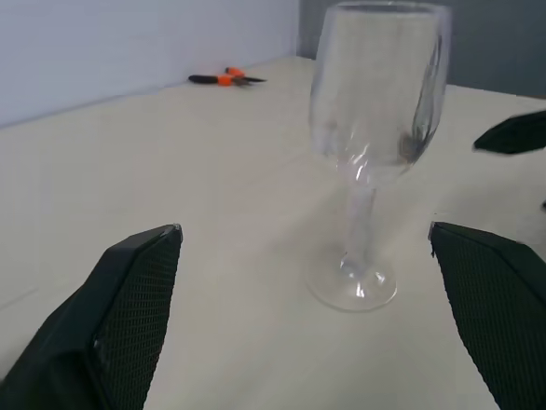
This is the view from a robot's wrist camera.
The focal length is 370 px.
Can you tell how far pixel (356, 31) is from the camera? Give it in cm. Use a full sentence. The estimated depth of pixel (356, 31) from the camera is 16.0 cm.
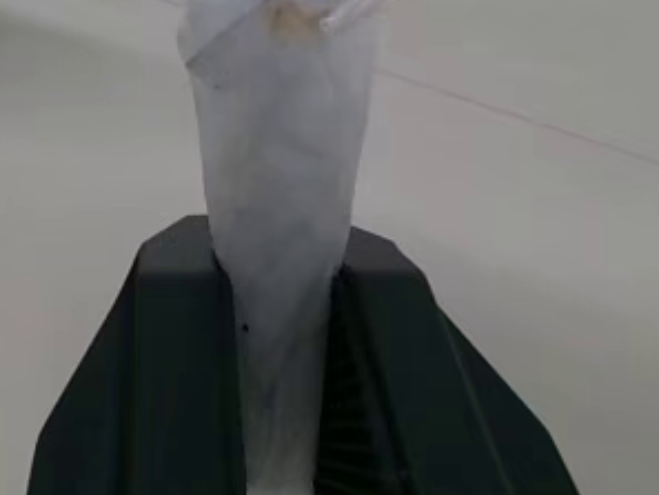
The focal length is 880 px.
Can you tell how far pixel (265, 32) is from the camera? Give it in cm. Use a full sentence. The estimated depth of pixel (265, 32) from the camera is 6.4 cm.
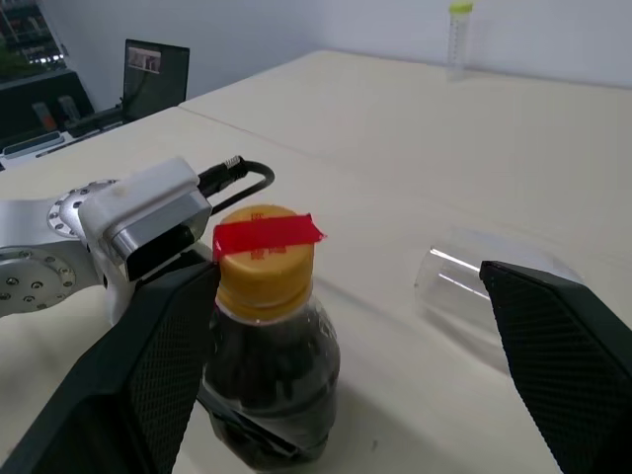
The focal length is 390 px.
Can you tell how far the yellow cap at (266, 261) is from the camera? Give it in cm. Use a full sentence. The estimated depth of the yellow cap at (266, 261) from the camera is 10.8 cm.
